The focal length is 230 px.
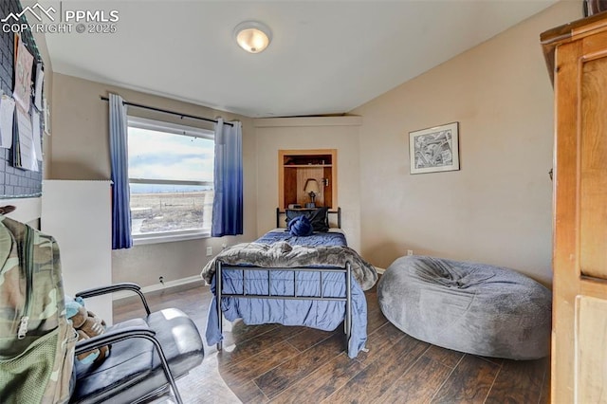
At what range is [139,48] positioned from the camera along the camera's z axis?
6.84 feet

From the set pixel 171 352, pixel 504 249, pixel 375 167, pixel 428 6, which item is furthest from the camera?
pixel 375 167

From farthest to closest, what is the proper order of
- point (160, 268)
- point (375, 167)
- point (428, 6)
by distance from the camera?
point (375, 167) → point (160, 268) → point (428, 6)

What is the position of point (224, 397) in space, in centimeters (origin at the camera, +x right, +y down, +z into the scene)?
(-46, 113, 133)

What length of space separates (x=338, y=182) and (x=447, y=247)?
178cm

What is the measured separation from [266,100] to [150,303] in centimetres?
288

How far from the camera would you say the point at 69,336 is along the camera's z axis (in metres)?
0.72

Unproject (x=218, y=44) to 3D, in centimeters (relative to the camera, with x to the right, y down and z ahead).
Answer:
(-78, -145, 211)

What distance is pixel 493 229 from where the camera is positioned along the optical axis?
2309 mm

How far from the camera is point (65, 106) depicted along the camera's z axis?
2.32m

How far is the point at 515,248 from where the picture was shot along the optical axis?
7.11ft

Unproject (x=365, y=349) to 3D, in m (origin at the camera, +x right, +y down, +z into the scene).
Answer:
(0.47, 1.12, 1.75)

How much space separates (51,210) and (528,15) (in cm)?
423

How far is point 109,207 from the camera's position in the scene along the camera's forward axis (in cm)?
194

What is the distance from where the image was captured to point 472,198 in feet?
8.07

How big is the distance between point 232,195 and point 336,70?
2141 mm

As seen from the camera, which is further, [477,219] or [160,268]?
[160,268]

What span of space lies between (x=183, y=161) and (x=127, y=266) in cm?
143

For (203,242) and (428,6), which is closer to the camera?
(428,6)

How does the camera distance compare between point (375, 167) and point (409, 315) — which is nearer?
point (409, 315)

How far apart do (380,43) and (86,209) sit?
2992 millimetres

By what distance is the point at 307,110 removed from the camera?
3.63 meters

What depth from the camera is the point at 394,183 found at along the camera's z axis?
324 centimetres
